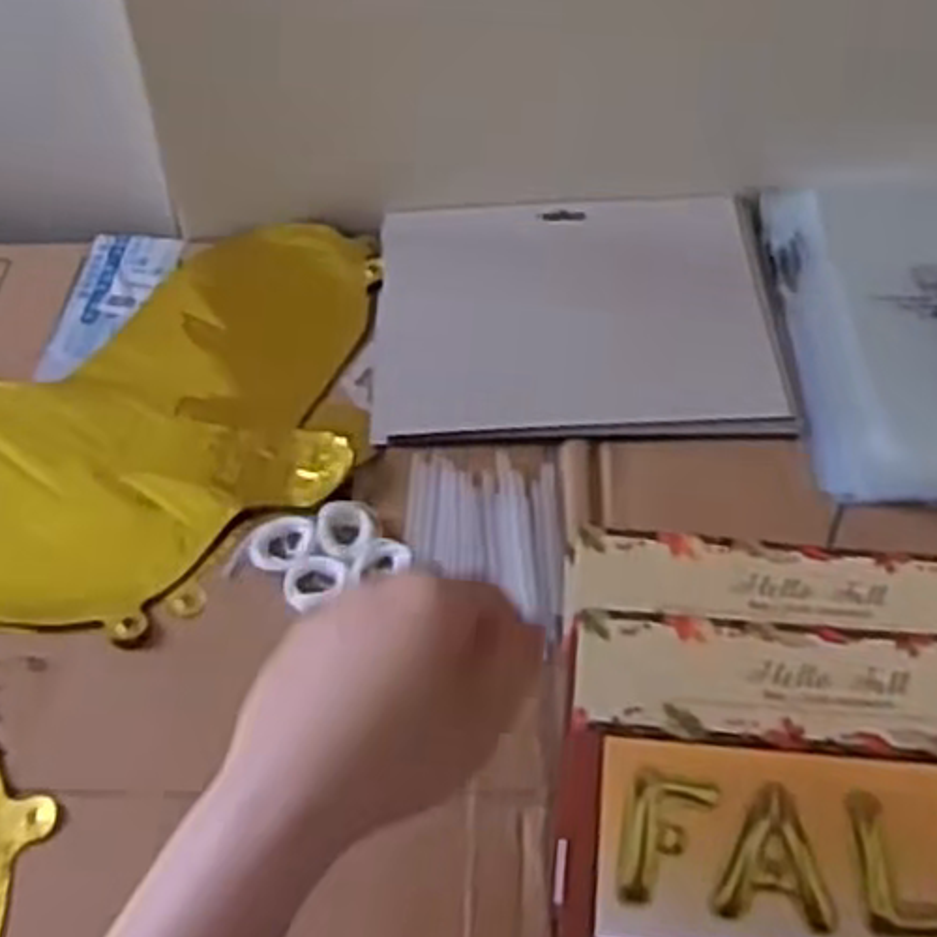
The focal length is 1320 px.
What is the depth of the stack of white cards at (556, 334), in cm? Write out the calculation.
Opposite edges: (367, 351), (780, 345)
True size ≈ 21.2 cm
Apparent size = √((780 − 367)² + (351 − 345)²) = 413 px
Distance = focal length × true size / apparent size = 1320 × 21.2 / 413 = 67.8 cm
